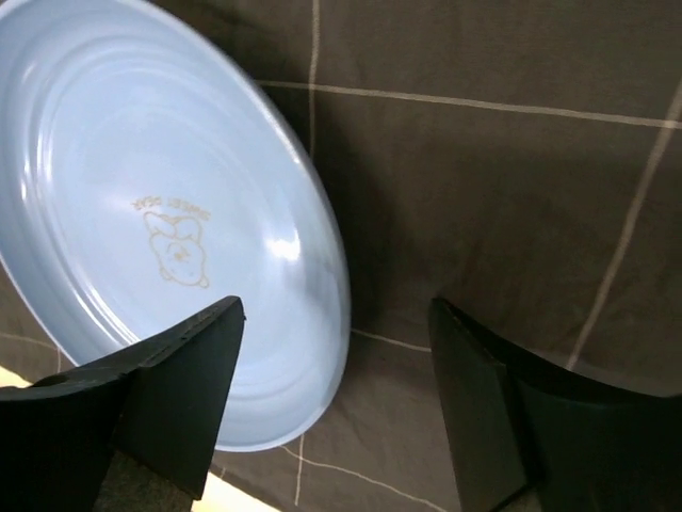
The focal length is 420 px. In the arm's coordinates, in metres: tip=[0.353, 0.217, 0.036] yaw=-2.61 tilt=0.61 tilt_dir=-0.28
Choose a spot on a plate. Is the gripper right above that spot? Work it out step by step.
Plate: at (162, 194)
Spot straight below the gripper: (334, 306)
Error right in the image ≈ -0.089 m
Error up in the image ≈ 0.027 m
Image right, in the arm's axes = (cos(yaw), sin(yaw)) = (cos(-2.61), sin(-2.61)) = (-0.862, -0.507)
Image up, in the arm's axes = (-sin(yaw), cos(yaw)) = (0.507, -0.862)
Move = error right × image right + error up × image up = -0.089 × (-0.862, -0.507) + 0.027 × (0.507, -0.862) = (0.090, 0.022) m
Target = tip + move = (0.353, 0.217) + (0.090, 0.022) = (0.443, 0.239) m
Distance to move = √(0.090² + 0.022²) = 0.093 m
Lined up (within 0.02 m)? 0.093 ≥ 0.02, so no
